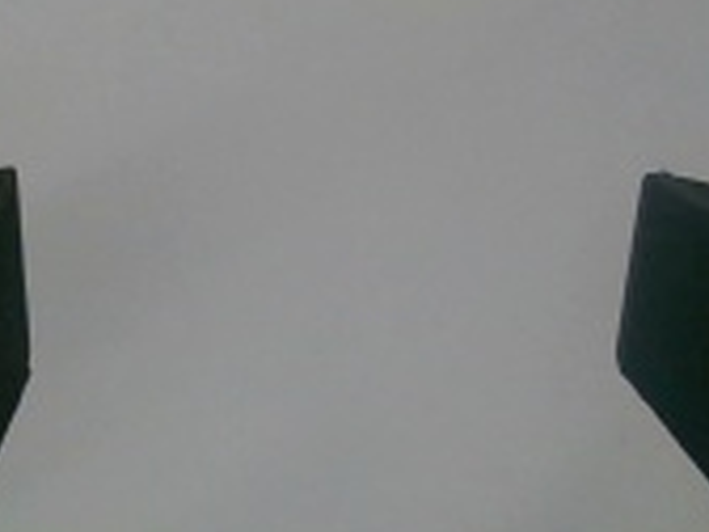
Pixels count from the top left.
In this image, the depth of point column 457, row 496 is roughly 9.5 in.
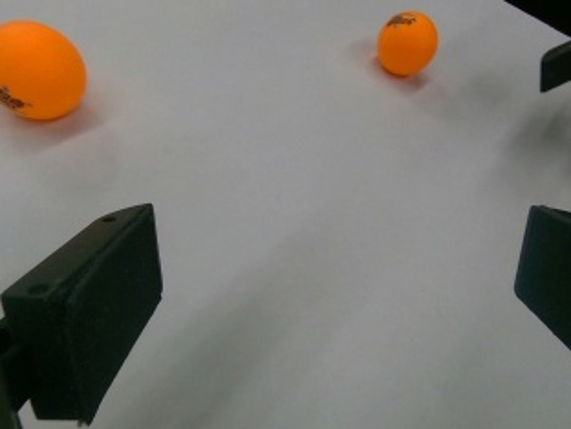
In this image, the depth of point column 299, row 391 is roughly 5.7 in.
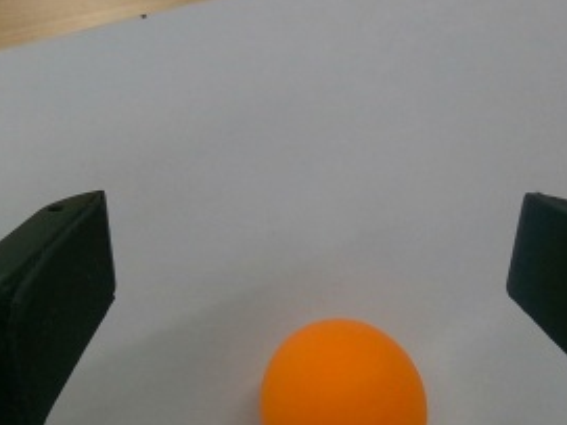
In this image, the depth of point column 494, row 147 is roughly 7.9 in.
